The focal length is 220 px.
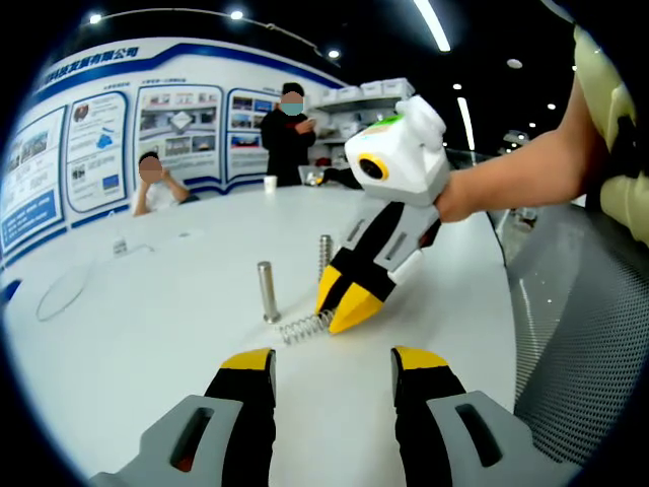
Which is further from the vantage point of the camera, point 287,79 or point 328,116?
point 328,116

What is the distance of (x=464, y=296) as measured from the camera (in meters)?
0.222

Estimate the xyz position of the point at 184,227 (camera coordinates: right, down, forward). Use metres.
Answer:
(-0.384, -0.056, 0.474)

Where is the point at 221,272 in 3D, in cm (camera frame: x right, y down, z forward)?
(-14.9, 3.2, 27.0)

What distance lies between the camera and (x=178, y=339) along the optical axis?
0.488 ft

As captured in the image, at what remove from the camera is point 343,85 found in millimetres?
2981

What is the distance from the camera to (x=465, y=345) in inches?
5.95

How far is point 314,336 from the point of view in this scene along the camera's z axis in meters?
0.174

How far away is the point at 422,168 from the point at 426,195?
0.067 feet

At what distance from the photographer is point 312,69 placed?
2.379 metres

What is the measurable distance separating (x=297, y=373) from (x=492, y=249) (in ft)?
1.510

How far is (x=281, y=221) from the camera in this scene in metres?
0.518

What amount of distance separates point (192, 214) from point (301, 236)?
1.563ft

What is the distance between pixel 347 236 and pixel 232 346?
14.4cm

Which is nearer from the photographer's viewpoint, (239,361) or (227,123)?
(239,361)

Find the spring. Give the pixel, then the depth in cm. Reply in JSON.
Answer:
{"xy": [305, 327], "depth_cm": 17.9}

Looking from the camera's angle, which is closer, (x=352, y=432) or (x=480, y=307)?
(x=352, y=432)

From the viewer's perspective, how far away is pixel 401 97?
179.9 centimetres
